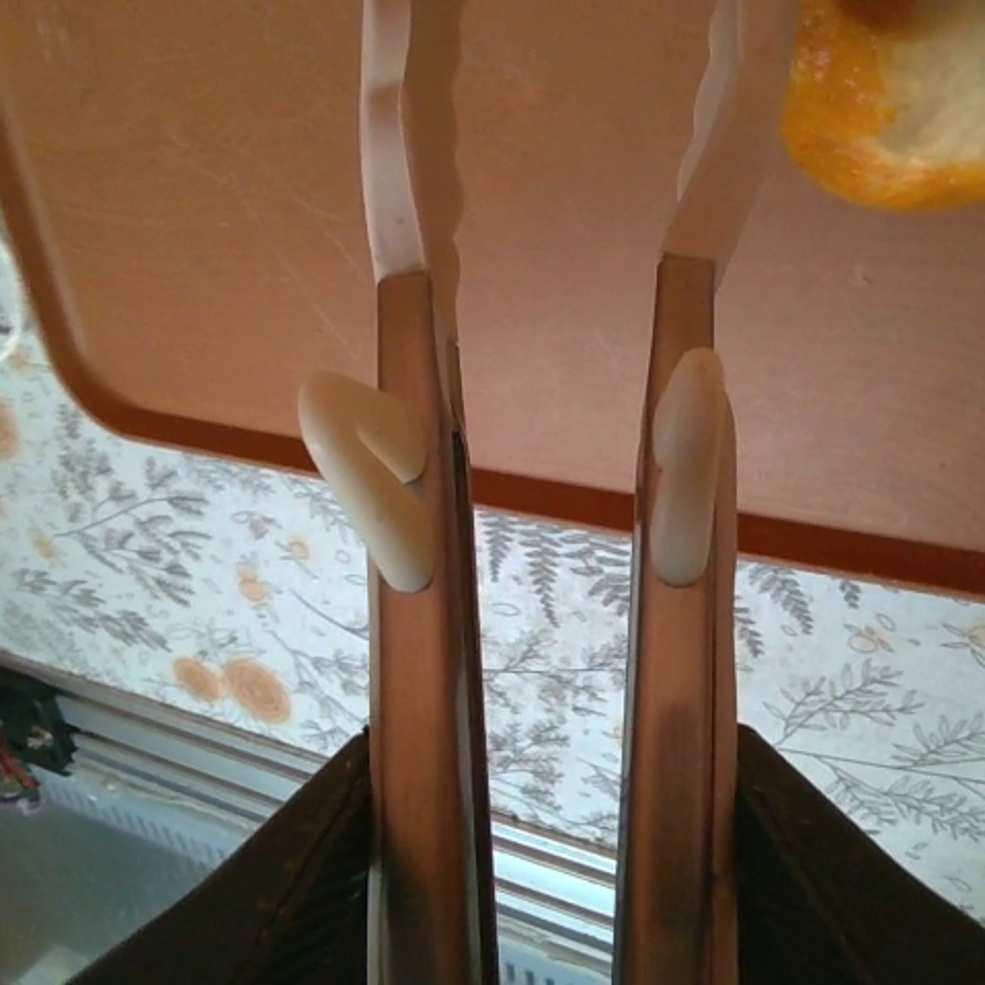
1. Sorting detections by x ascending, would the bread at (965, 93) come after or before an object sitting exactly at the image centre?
after
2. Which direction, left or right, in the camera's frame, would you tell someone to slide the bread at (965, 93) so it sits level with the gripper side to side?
left
